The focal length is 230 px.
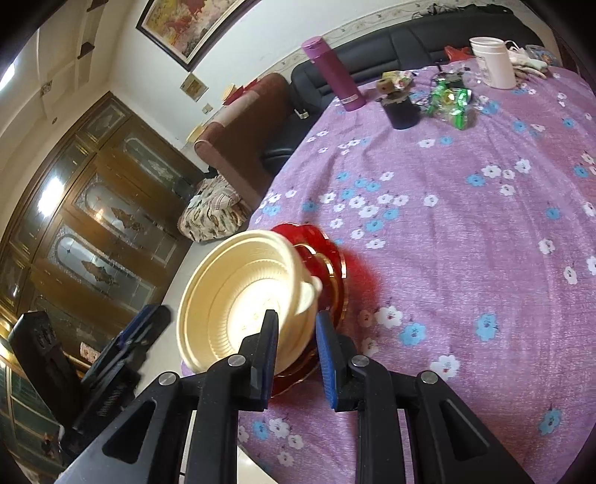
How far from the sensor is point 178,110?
217.2cm

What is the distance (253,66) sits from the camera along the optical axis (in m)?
1.47

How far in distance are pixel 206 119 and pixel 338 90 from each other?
8.091 ft

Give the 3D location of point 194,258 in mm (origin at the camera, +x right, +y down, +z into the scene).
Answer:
(-1264, 20, 2697)

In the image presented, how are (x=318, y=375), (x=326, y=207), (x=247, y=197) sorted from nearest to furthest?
(x=318, y=375), (x=326, y=207), (x=247, y=197)

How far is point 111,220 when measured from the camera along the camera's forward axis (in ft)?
7.25

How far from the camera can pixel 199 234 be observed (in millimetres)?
2460

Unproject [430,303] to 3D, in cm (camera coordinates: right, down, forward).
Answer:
(12.4, 4.3, 17.9)

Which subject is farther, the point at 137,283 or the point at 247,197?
the point at 137,283

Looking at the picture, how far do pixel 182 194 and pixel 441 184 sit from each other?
343.2 centimetres

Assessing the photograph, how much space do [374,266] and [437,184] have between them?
0.450ft

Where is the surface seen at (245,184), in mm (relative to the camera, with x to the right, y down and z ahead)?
(-320, -471, 1413)

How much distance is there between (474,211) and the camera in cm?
18.8

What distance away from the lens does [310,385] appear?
7.84 inches

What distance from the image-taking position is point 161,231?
9.129 ft

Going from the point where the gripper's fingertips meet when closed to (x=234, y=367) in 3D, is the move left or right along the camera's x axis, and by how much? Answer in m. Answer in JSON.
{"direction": "left", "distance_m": 0.023}

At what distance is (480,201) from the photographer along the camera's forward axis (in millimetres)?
186

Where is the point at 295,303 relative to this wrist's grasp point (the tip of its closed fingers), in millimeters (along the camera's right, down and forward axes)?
(0, -5, 22)

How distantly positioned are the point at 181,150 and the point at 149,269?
5.901 ft

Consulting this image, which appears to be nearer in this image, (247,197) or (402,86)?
(402,86)

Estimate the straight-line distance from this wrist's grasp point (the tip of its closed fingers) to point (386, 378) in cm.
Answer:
7.0

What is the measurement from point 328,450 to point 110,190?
10.853 feet

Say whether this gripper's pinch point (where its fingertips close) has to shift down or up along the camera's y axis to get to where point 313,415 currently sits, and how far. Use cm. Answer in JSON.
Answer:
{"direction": "down", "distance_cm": 11.2}

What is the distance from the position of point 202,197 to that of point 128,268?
140.2 centimetres

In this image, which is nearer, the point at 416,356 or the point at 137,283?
the point at 416,356

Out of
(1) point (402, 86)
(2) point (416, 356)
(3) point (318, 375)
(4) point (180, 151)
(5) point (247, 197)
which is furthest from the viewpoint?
(4) point (180, 151)

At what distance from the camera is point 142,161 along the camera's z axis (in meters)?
2.46
